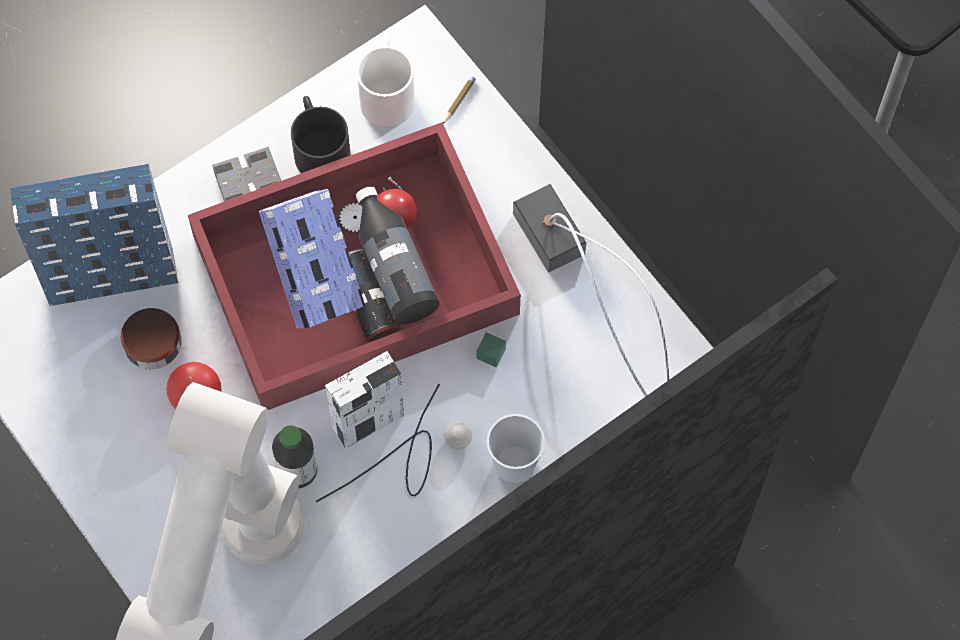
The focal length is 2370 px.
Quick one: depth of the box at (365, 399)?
About 10.7ft.
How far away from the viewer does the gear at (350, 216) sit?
About 11.6ft.
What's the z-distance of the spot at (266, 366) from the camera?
About 11.3ft.
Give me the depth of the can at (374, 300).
About 11.2ft.
